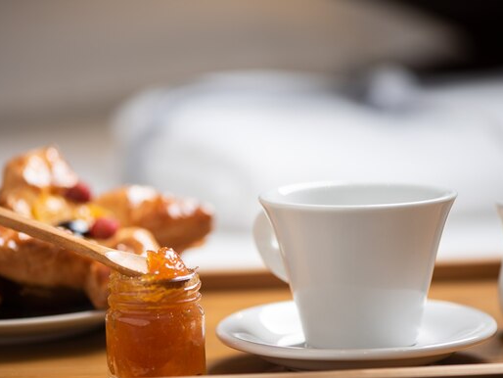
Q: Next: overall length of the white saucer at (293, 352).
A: 135 mm
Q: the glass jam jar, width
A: 45 mm
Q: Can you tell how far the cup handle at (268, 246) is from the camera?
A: 669 mm
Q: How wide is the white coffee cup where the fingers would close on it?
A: 86 mm
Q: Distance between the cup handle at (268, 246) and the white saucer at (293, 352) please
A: 85 mm
